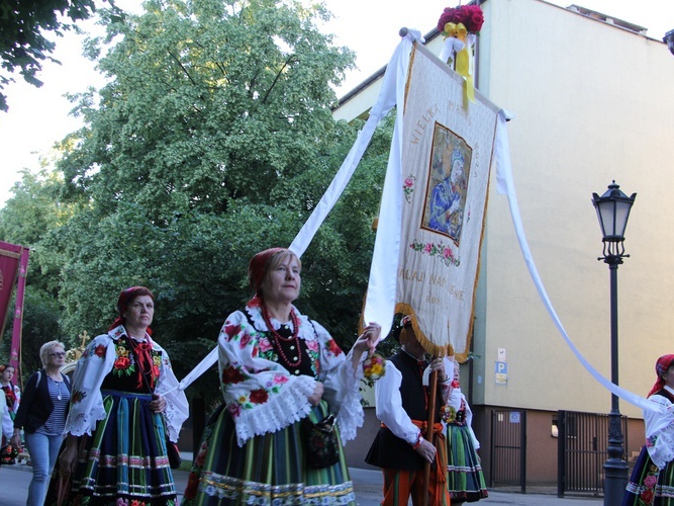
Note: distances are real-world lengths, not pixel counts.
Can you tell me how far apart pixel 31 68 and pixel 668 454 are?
7.45 metres

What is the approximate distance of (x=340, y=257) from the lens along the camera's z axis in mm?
16953

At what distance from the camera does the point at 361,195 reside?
17.6 meters

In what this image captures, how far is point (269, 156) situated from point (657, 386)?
13590 mm

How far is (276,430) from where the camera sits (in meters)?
4.15

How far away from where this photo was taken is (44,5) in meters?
8.59

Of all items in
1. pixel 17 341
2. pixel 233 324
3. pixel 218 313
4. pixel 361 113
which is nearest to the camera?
pixel 233 324

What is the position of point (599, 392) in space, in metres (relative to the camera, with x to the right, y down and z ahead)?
(6.56, 3.47, 21.47)

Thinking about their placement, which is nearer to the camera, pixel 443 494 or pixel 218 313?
pixel 443 494

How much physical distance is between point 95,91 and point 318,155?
7.56 m

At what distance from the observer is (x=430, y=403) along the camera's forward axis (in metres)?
6.05

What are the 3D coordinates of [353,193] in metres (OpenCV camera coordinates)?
(0.33, -1.20, 17.44)

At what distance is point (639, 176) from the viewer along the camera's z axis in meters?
22.7

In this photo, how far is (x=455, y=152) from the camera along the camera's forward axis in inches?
260

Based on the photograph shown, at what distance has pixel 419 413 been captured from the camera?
6459 mm

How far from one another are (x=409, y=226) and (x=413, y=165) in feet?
1.44

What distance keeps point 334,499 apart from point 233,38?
18.8 m

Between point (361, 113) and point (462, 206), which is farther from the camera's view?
point (361, 113)

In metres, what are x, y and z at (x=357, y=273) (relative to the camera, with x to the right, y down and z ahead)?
(0.40, 0.41, 17.16)

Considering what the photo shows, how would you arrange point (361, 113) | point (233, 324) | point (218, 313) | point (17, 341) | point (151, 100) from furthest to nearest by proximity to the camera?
point (361, 113) → point (151, 100) → point (218, 313) → point (17, 341) → point (233, 324)

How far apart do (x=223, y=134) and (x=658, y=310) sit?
12102mm

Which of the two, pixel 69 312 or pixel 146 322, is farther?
pixel 69 312

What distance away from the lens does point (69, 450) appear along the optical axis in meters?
6.11
